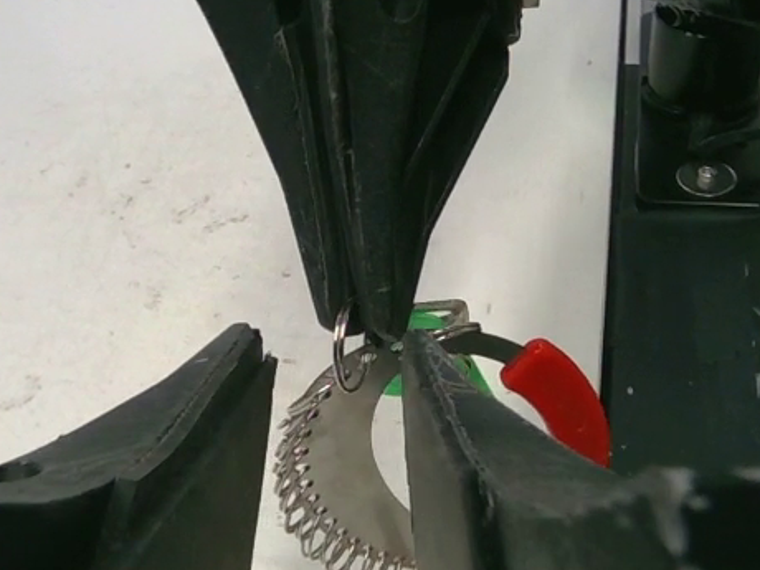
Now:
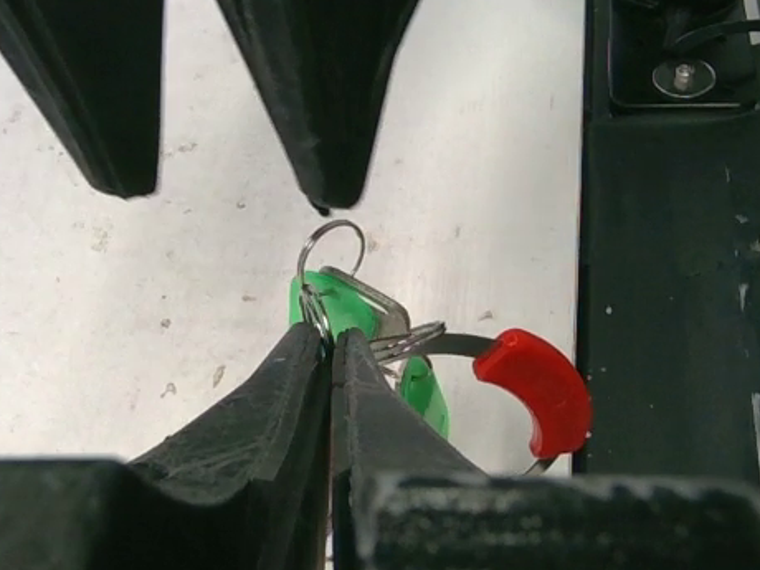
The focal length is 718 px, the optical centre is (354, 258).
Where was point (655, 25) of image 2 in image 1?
[680, 129]
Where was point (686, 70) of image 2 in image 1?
[708, 171]
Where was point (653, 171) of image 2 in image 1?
[675, 262]
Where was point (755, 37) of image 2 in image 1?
out of view
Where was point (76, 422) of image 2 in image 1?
hidden
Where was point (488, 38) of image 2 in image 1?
[523, 133]
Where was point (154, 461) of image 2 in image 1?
on the gripper
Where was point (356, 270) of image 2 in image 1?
hidden
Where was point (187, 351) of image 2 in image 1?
hidden
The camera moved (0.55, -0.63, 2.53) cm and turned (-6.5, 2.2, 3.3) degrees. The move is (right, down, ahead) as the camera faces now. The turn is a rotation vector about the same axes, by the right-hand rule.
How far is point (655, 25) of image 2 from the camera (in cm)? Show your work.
In image 1: (680, 129)
Lens distortion: small
Corrected for the turn = (680, 129) rotated by (6.5, -2.2, -3.3) degrees = (646, 27)
Shift in x = 646 - 655 = -9 px, too small to triangulate
Depth ≈ 39.1 cm
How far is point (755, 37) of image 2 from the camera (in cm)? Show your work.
In image 1: out of view, so can't triangulate
Depth ≈ 38.5 cm
